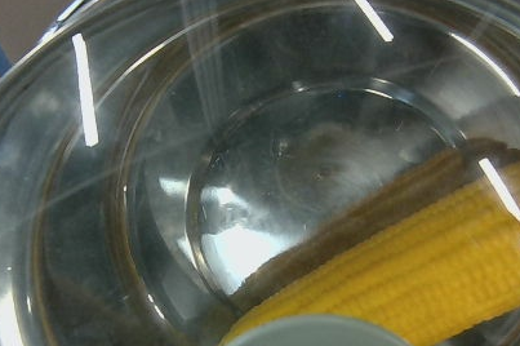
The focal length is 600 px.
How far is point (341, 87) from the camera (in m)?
0.241
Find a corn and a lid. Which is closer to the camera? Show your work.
Corn: at (509, 236), depth: about 21.2 cm
Lid: at (234, 103), depth: about 24.2 cm
Compare the depths: 21.2 < 24.2
Closer to the camera: corn
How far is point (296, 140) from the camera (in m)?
0.261
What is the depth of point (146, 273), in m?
0.266
